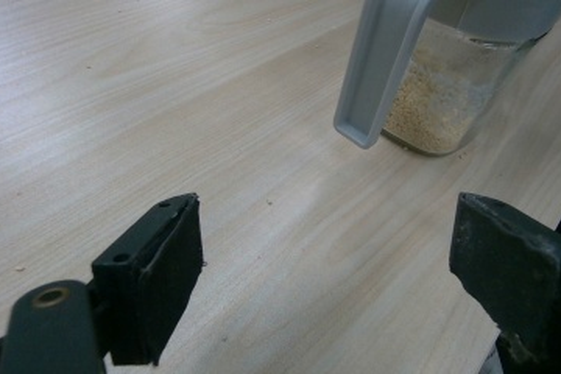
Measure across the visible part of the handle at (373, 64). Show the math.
True span ≈ 2.1 cm
Endpoints: (350, 55), (401, 75)
Apparent span = √((401 - 350)² + (75 - 55)²) = 55 px
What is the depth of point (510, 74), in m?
0.15
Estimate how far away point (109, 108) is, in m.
0.19
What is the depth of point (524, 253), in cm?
6.8
